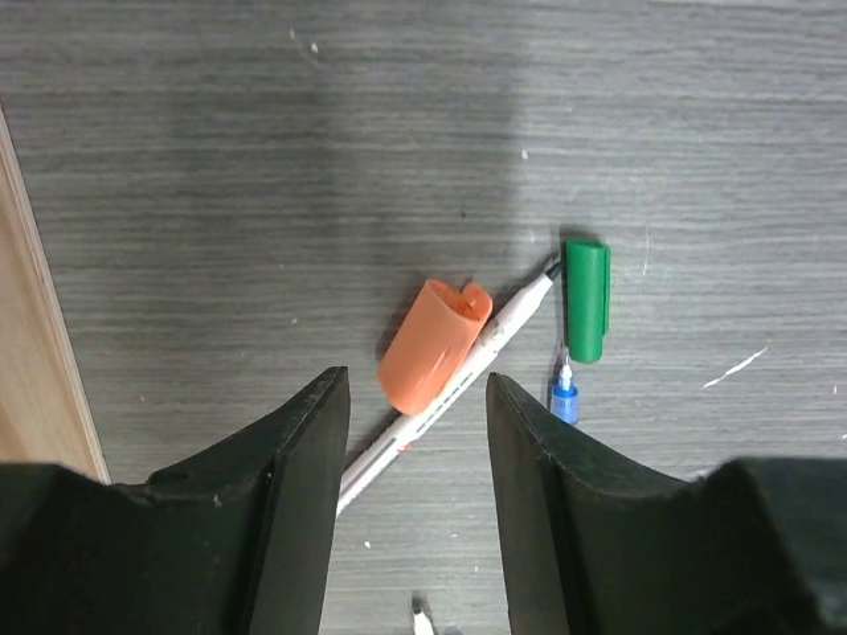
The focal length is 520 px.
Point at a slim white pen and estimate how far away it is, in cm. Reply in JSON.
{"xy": [455, 384], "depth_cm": 17.4}
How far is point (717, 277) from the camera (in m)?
0.170
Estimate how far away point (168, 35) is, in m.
0.136
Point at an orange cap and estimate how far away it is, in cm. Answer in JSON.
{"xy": [430, 340], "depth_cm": 15.6}
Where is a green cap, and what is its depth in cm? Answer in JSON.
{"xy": [586, 298], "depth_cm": 15.9}
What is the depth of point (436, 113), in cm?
14.6
